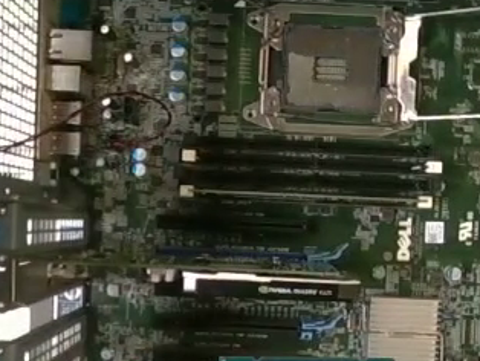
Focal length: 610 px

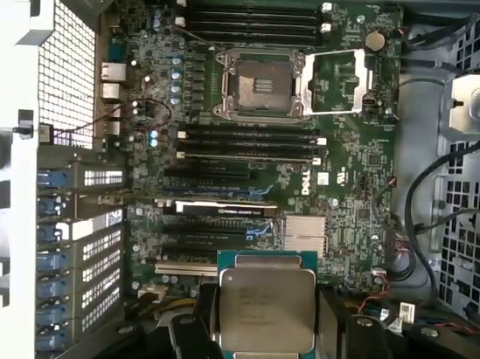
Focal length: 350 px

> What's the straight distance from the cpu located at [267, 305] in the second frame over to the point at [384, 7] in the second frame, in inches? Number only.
14
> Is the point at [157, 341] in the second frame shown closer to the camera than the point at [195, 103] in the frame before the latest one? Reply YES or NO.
YES
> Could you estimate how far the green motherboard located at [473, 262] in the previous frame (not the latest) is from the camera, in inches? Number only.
14
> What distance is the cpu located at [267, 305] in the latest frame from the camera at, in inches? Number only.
6
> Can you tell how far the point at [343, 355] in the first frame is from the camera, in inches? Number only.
14
